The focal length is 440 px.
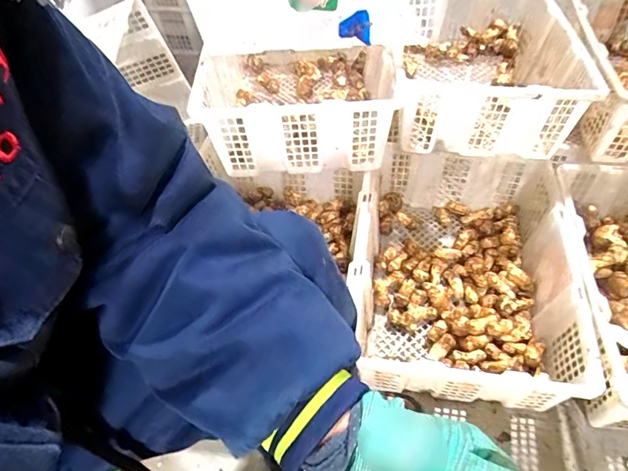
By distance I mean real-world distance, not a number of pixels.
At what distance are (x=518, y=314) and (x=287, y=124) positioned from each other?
534 mm

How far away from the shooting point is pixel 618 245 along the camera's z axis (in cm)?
72.6

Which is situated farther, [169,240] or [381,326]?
[381,326]

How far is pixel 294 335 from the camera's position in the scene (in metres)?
0.264

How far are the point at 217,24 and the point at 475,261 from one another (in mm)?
630

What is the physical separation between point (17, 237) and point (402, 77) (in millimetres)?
704

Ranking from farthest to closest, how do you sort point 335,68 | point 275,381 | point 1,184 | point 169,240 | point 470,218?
point 335,68 > point 470,218 > point 169,240 > point 275,381 > point 1,184

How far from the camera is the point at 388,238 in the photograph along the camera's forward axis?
3.061 feet

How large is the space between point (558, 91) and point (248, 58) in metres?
0.720

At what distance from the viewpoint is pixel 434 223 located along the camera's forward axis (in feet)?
3.091

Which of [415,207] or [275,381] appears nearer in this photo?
[275,381]

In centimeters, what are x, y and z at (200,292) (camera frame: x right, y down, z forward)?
(-6.9, 3.5, 27.1)

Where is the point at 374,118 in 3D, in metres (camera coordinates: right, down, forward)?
(0.103, -0.198, 0.731)

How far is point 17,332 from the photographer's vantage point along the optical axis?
0.617ft

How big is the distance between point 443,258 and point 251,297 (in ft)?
2.160

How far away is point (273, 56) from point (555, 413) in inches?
37.88

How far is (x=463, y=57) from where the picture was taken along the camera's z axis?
101.9cm

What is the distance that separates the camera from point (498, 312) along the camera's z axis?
77.4cm

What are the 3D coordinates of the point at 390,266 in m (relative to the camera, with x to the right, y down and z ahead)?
(0.156, 0.064, 0.874)

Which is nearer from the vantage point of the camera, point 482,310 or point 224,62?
point 482,310

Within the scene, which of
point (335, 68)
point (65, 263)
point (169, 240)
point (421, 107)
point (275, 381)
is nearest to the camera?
point (65, 263)

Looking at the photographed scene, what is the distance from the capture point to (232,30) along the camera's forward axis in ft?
2.562

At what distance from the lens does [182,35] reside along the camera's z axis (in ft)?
4.646
